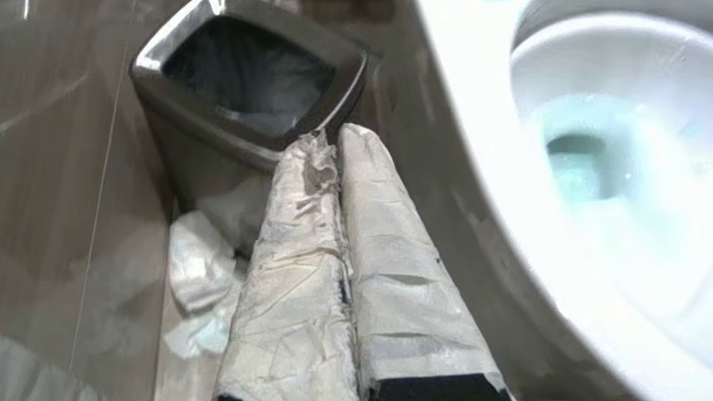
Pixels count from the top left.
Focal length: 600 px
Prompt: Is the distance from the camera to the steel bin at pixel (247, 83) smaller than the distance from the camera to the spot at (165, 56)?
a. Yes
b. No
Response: b

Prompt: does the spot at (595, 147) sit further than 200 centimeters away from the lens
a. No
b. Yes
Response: a

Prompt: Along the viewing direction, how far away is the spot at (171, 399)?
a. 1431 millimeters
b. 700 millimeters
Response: b

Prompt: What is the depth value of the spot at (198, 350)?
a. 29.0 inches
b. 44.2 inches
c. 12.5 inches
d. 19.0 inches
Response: a

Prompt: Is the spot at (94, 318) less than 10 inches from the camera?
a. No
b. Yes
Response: a

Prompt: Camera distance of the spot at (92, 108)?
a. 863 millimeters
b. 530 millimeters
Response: b

